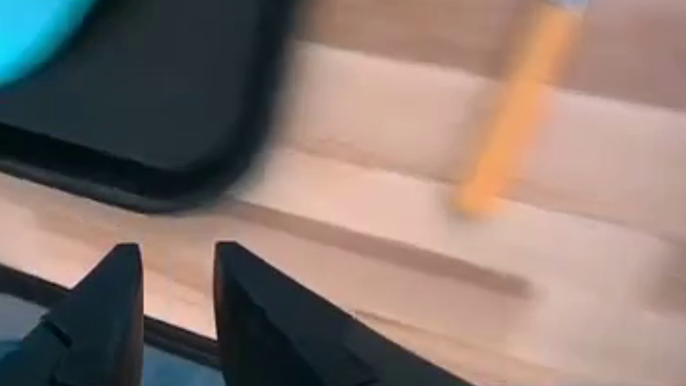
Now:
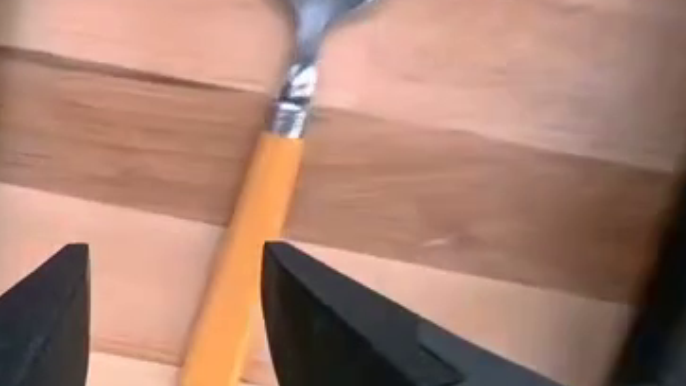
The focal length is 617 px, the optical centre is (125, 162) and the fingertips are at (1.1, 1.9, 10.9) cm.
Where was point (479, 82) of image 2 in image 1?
out of view
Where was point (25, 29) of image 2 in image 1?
out of view
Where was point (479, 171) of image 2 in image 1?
out of view
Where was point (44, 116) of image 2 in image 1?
out of view
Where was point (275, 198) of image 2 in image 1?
[550, 58]
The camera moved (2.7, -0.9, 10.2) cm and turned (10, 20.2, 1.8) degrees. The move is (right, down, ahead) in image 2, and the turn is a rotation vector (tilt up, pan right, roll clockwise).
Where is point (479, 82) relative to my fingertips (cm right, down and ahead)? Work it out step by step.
In image 1: out of view, so can't triangulate
Estimated depth ≈ 18.4 cm
Right of the camera = (x − centre x) × depth ÷ focal length = (479 − 125) × 18.4 ÷ 617 = 10.6 cm
Down from the camera = (y − centre y) × depth ÷ focal length = (82 − 162) × 18.4 ÷ 617 = -2.4 cm
From the fingertips = (right, down, depth) − fingertips = (10.6, -2.4, 18.4) − (1.1, 1.9, 10.9) = (9.5, -4.3, 7.5) cm
Would closing now pinch that exact spot? no
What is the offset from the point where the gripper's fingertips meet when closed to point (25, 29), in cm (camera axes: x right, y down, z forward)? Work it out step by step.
In image 1: out of view, so can't triangulate
Estimated depth ≈ 19.0 cm
Right of the camera = (x − centre x) × depth ÷ focal length = (25 − 125) × 19.0 ÷ 617 = -3.1 cm
Down from the camera = (y − centre y) × depth ÷ focal length = (29 − 162) × 19.0 ÷ 617 = -4.1 cm
From the fingertips = (right, down, depth) − fingertips = (-3.1, -4.1, 19.0) − (1.1, 1.9, 10.9) = (-4.2, -6.0, 8.1) cm
Would closing now pinch that exact spot? no
